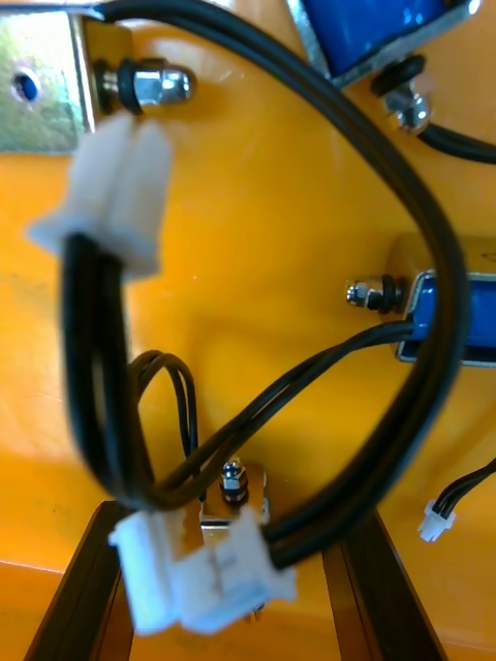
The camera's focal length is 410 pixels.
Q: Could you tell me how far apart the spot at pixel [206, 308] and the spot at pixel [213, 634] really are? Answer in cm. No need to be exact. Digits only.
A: 11
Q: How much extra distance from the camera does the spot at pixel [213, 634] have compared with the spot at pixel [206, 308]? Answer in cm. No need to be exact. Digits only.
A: 5
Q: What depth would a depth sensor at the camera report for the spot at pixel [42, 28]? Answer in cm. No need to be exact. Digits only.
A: 4
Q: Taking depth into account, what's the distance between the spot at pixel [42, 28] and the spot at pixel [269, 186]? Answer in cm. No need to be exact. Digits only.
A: 3
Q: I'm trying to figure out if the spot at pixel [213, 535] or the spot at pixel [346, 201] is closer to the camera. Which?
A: spot at pixel [346, 201]
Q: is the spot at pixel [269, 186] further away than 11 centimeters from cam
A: no
